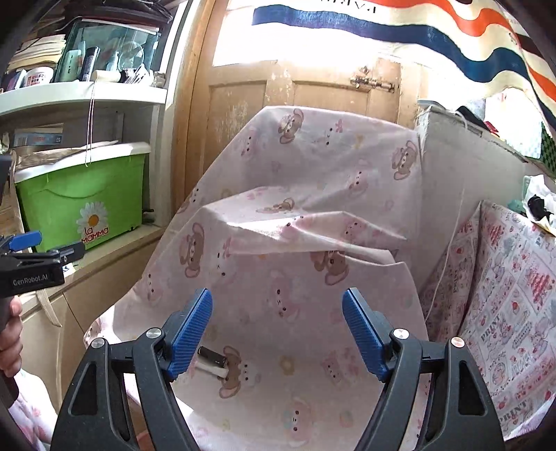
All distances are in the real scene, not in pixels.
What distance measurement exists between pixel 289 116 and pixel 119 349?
52.1cm

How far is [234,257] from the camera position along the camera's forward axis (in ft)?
0.979

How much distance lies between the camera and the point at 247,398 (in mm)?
238

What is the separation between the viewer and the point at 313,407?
23.2 cm

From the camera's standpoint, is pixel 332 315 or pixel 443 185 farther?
pixel 443 185

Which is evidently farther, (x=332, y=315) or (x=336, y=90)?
(x=336, y=90)

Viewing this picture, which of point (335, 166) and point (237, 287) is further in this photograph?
point (335, 166)

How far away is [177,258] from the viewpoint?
1.174 feet

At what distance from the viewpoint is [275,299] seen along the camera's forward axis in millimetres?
306

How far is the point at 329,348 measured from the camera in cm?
30.9

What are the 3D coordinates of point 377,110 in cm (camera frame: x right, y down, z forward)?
(27.4, -34.1, 47.1)

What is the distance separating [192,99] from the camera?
652mm

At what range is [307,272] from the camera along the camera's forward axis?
0.277m

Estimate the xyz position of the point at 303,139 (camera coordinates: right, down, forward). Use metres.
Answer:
(0.059, -0.215, 0.450)

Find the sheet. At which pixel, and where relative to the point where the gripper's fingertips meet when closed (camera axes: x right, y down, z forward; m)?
[295, 277], offset (0.023, 0.023, 0.158)

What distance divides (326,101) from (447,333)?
0.660 m

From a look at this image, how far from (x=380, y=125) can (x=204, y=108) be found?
0.605 m

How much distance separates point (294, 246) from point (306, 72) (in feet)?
1.799
